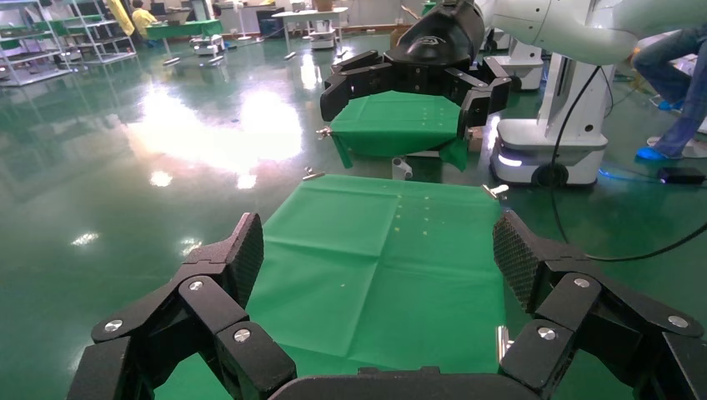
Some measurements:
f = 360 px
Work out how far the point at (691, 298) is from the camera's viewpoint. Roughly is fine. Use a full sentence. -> The estimated depth of the point at (691, 298) from the camera is 0.81m.
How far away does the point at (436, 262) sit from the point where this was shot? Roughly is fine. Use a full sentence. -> The range from the camera to the point at (436, 262) is 0.85m.
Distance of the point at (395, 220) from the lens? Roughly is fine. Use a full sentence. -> As far as I can tell, the point at (395, 220) is 0.99m from the camera.
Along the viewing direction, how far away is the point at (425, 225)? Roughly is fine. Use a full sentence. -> Along the camera's viewing axis, the point at (425, 225) is 0.97m out.
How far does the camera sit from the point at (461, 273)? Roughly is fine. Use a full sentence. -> The point at (461, 273) is at a depth of 0.82m.
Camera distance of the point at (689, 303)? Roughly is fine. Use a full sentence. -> The estimated depth of the point at (689, 303) from the camera is 0.80m.
